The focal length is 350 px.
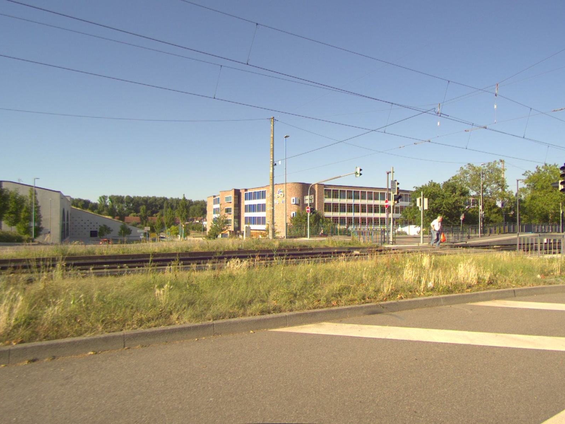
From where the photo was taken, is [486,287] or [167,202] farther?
[167,202]

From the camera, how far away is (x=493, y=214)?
2137 inches

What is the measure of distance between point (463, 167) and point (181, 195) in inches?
1726

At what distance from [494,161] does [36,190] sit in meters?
90.7

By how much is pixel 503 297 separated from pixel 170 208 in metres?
47.2

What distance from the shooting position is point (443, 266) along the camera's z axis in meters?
7.61

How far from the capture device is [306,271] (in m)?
6.87

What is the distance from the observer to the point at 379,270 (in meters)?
7.39

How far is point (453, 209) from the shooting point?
50.0 meters

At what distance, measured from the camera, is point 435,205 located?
55.6m

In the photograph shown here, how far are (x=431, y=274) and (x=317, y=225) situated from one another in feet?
115

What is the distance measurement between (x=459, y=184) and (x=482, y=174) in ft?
17.0

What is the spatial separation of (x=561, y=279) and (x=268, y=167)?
2924 centimetres

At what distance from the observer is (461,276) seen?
283 inches

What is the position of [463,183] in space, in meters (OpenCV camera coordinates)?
(28.24, -4.22, 54.36)

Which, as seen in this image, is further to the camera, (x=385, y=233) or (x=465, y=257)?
(x=385, y=233)

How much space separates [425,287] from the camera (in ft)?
21.0

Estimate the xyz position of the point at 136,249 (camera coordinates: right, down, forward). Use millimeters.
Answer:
(-5337, 1313, 12681)

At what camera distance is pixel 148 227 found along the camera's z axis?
57.6 meters

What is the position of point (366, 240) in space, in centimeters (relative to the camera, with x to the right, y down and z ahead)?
(450, 146, 1871)

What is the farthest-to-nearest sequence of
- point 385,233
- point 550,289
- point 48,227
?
1. point 48,227
2. point 385,233
3. point 550,289

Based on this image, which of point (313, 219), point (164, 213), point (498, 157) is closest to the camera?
point (313, 219)
